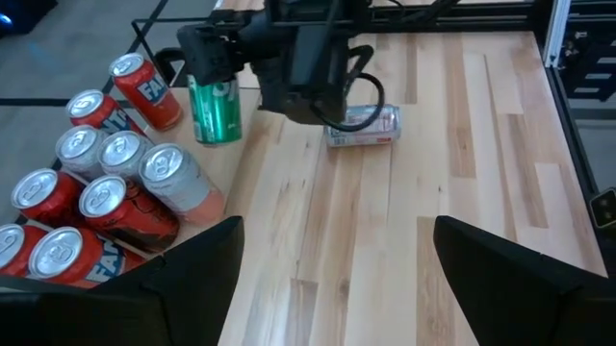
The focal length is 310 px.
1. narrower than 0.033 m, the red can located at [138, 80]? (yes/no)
No.
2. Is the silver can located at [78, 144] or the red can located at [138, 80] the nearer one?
silver can
